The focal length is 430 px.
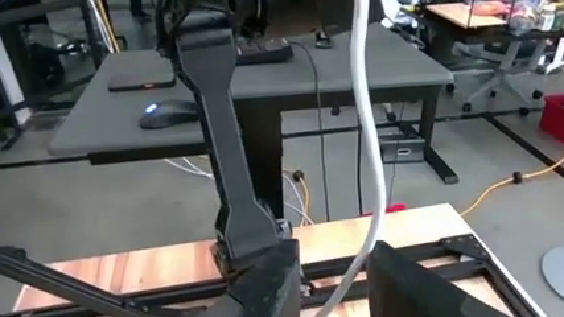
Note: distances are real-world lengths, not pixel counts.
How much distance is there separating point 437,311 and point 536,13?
233.3 centimetres

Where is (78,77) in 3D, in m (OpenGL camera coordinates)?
(-1.497, 0.596, -3.220)

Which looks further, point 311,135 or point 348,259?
point 311,135

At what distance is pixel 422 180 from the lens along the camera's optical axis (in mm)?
2352

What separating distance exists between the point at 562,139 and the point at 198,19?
291.7 cm

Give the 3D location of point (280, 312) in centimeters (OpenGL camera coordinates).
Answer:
(0.0, -2.5, -6.7)

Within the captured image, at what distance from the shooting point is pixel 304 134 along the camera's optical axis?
2.92m

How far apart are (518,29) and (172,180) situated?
1892mm

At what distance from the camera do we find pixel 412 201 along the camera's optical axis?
2.19 m

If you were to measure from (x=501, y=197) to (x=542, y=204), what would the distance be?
0.20 metres

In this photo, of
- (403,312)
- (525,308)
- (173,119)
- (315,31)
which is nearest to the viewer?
(403,312)

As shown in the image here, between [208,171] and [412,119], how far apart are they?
1426mm

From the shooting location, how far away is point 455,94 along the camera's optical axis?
3.41 m

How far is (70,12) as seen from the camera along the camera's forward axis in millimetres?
3094

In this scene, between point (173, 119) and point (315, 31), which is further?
point (173, 119)

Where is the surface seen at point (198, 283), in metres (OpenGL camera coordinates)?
(-0.127, -0.191, -0.647)

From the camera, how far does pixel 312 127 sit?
2987 millimetres

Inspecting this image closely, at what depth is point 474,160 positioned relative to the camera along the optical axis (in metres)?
2.53

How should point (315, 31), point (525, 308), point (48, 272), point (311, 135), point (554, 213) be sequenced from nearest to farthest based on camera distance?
point (315, 31) < point (48, 272) < point (525, 308) < point (554, 213) < point (311, 135)

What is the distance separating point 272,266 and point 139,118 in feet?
2.82

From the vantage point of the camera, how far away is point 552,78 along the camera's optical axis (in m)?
3.45

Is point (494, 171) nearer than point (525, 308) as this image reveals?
No

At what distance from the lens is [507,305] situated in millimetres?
600
